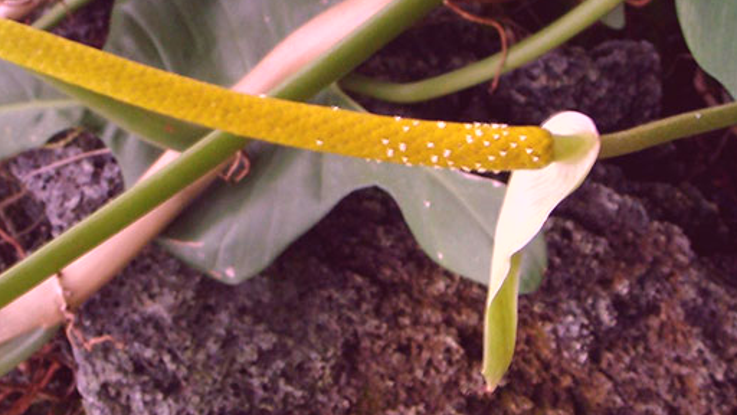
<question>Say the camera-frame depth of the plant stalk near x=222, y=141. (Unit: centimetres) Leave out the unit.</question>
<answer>27</answer>
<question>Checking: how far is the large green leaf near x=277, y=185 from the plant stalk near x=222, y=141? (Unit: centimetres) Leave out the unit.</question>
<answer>7</answer>
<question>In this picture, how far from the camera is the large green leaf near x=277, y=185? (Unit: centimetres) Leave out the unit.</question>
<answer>34</answer>
